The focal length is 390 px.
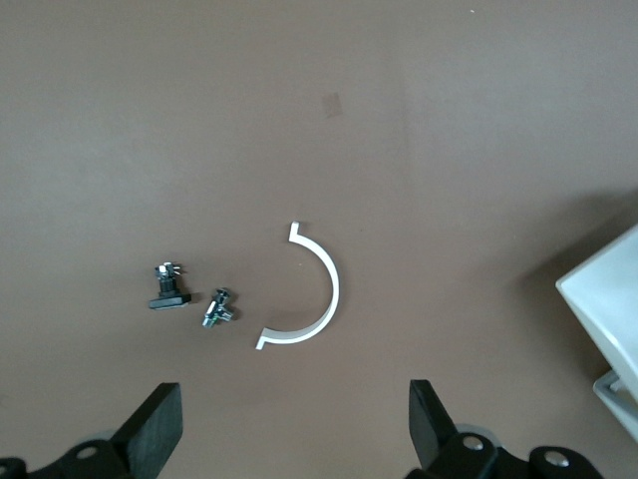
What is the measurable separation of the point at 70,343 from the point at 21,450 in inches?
8.44

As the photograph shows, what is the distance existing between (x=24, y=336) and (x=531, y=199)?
786 millimetres

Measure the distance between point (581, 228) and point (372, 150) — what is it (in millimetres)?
315

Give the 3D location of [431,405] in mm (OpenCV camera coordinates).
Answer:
(36, 53, 126)

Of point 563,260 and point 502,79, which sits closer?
point 502,79

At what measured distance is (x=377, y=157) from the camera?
531 millimetres

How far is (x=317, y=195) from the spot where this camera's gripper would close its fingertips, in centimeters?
40.1

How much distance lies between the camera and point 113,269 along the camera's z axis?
1.878 ft

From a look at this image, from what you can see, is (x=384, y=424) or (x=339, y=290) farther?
(x=384, y=424)

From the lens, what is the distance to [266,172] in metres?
0.540

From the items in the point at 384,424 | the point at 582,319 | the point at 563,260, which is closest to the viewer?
the point at 582,319

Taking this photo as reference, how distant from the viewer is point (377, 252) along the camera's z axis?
1.821 ft

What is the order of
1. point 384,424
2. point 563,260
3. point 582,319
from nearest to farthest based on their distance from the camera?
point 582,319 → point 563,260 → point 384,424

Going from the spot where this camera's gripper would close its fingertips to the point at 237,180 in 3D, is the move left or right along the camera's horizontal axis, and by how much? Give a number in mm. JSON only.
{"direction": "left", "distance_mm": 108}

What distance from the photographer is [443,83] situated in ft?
1.676

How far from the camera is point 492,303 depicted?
0.564m

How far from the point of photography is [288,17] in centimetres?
50.2

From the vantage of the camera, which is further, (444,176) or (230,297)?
(230,297)

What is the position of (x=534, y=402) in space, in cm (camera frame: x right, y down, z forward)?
(32.7, 24.4, 58.9)

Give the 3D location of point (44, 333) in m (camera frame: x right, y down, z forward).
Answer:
(-0.432, 0.140, 0.595)

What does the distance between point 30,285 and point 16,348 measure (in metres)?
0.109

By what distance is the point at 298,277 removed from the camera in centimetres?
56.6

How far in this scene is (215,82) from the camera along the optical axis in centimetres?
52.0

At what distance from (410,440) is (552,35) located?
0.612m

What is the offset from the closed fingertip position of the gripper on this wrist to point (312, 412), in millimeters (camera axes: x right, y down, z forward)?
(-5, 202, 440)

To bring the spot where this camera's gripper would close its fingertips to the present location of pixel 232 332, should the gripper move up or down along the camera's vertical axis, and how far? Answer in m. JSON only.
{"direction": "down", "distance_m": 0.072}

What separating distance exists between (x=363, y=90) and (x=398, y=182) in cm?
13.2
